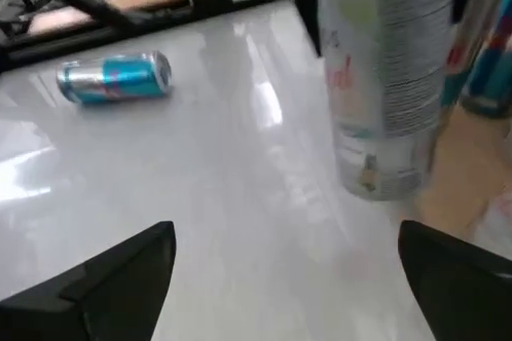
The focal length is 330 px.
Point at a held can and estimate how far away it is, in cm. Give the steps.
Pixel: (380, 103)
Opposite edges: (329, 100), (441, 100)
Size in the image = 441 - 329 = 112 px
Actual size ≈ 5.2 cm
Depth = focal length * actual size / size in the image = 330 * 5.2 / 112 = 15.3 cm
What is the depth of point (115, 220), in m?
0.33
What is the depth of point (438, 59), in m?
0.14
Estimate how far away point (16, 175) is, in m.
0.40
